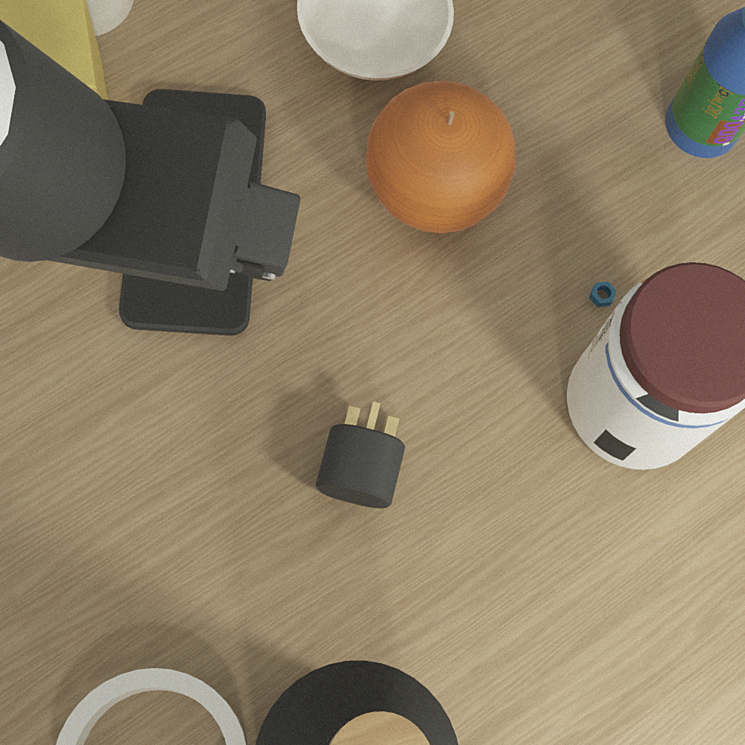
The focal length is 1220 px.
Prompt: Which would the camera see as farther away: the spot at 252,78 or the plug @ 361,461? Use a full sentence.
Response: Comparing the spot at 252,78 with the plug @ 361,461, the object at greater depth is the spot at 252,78.

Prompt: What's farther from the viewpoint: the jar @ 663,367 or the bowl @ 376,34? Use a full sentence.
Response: Of the jar @ 663,367 and the bowl @ 376,34, the more remote from the camera is the bowl.

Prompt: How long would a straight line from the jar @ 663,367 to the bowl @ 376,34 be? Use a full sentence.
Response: The jar @ 663,367 and the bowl @ 376,34 are 30.2 centimetres apart.

